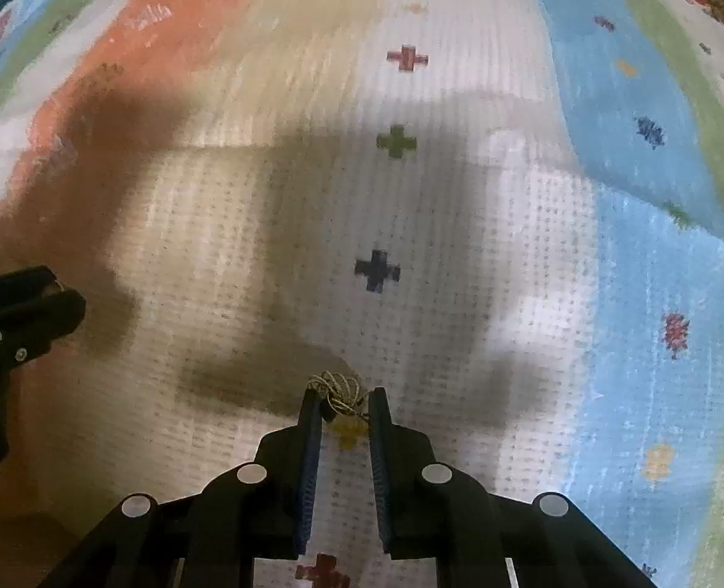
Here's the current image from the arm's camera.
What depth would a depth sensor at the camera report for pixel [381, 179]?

About 14.4 centimetres.

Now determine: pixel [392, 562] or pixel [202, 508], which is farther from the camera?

Pixel [392, 562].

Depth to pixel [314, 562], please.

Somewhere near 10.7 centimetres.

